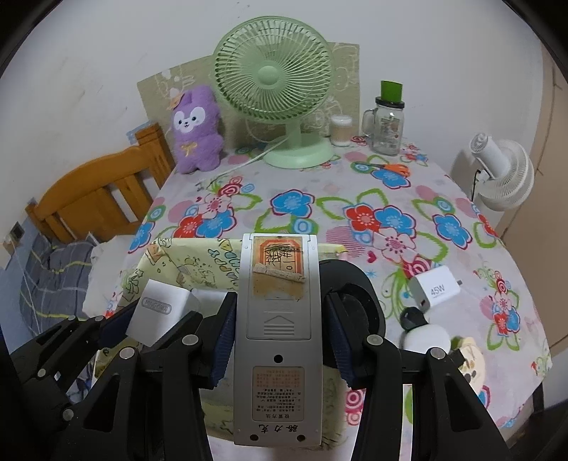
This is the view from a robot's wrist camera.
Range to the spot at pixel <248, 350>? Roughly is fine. The spot at pixel <248, 350> sits about 9 centimeters away.
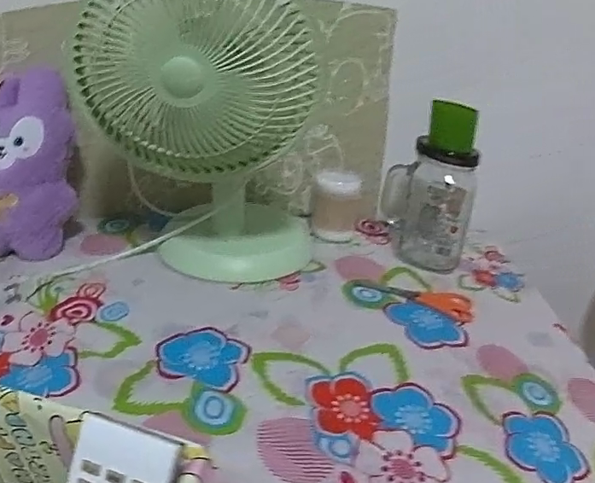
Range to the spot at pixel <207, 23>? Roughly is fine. The spot at pixel <207, 23> sits about 38 centimeters away.
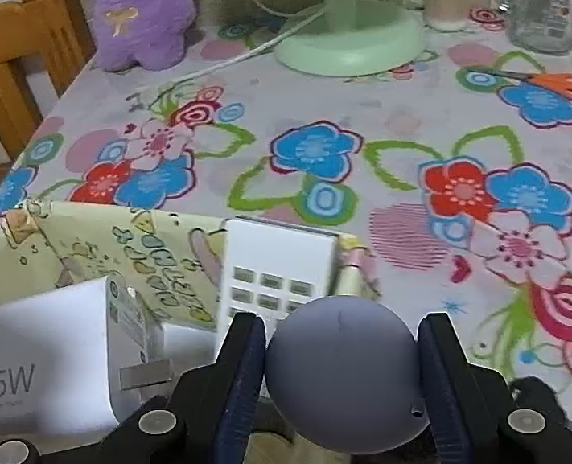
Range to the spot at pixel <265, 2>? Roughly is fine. The spot at pixel <265, 2> sits about 59 centimeters away.
